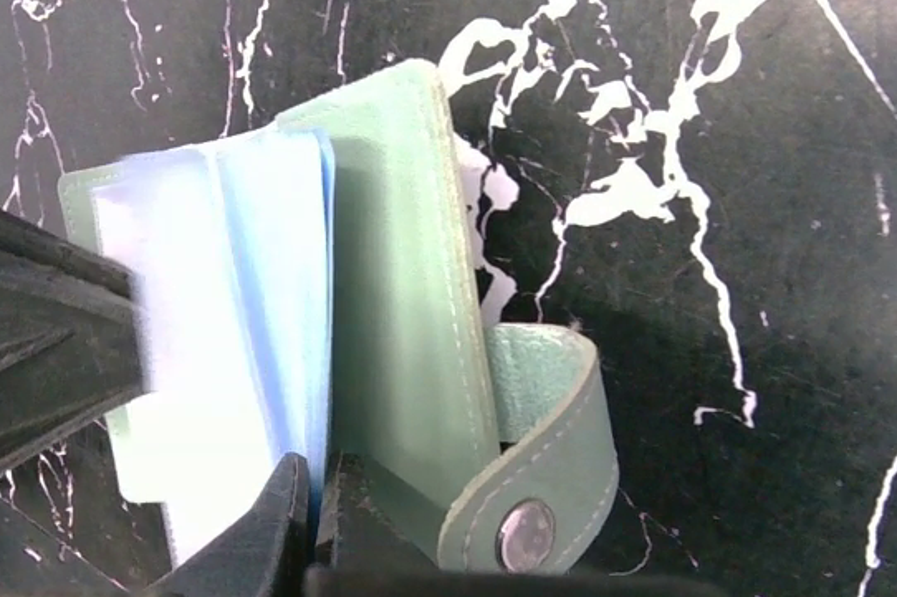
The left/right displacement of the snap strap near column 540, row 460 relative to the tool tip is 3.5 cm to the right.
